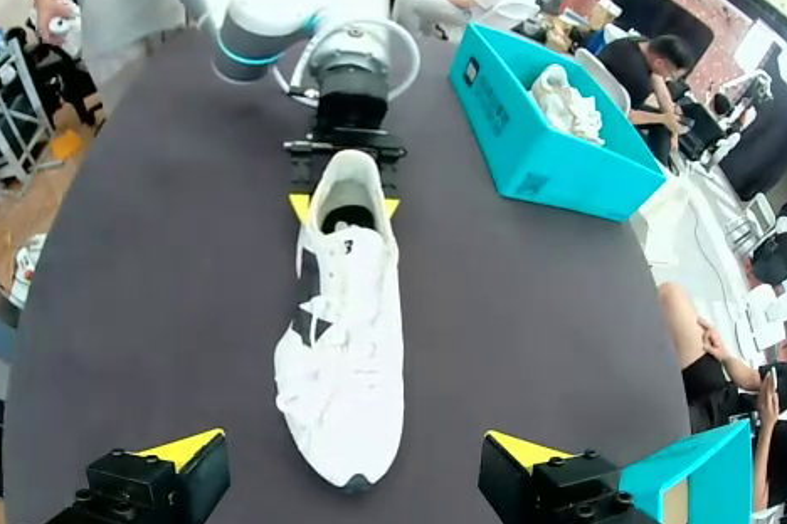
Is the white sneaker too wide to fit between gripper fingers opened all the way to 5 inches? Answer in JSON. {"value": false}
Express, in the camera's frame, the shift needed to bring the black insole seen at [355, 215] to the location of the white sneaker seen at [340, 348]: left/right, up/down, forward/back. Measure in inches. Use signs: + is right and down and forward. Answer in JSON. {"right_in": 0, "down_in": 5, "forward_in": -3}
